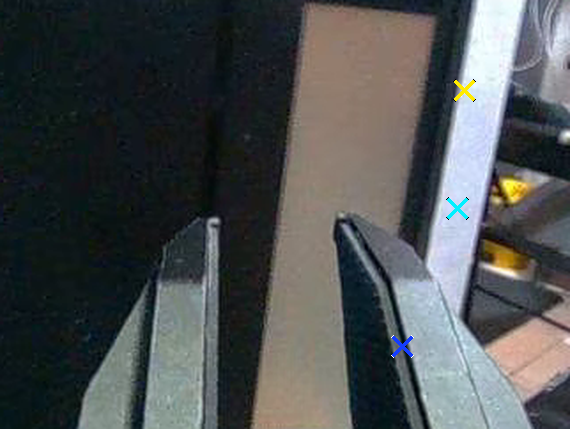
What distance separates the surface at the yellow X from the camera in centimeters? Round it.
131

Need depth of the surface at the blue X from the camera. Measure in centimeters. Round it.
8

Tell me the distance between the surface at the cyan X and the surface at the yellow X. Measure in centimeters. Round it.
24

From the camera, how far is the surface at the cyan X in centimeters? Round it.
142

